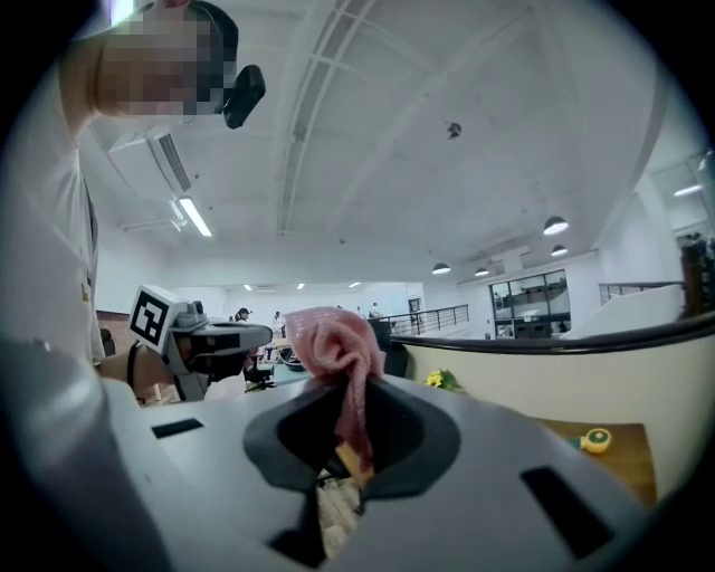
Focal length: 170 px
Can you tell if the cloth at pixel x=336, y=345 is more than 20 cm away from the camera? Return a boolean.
False
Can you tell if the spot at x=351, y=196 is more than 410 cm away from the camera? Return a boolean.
False
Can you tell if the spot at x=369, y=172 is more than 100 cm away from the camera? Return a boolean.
True
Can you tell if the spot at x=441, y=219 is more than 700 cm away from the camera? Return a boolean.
False
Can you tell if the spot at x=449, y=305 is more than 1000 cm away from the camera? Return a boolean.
False
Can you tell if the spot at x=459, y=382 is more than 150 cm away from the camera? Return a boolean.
False
